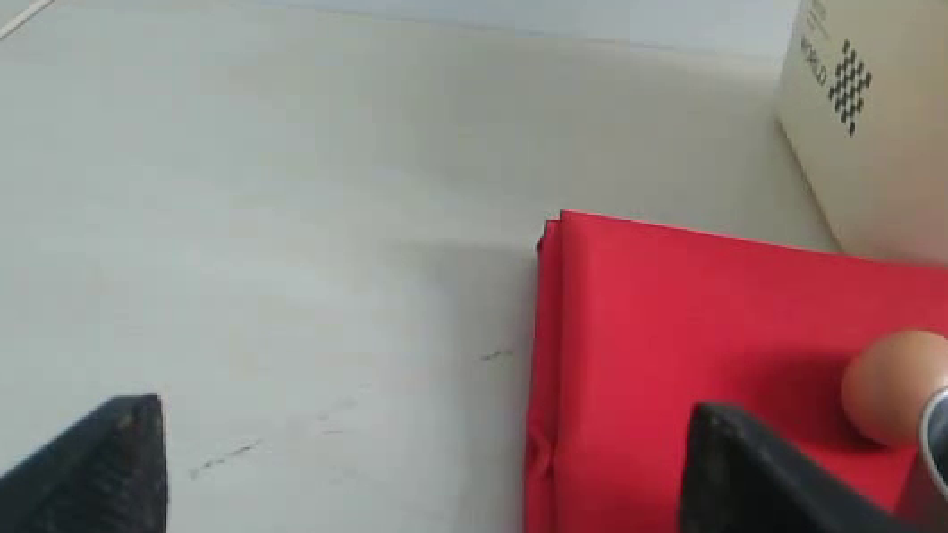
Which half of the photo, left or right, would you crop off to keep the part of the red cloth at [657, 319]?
left
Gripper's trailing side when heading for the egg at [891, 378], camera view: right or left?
left
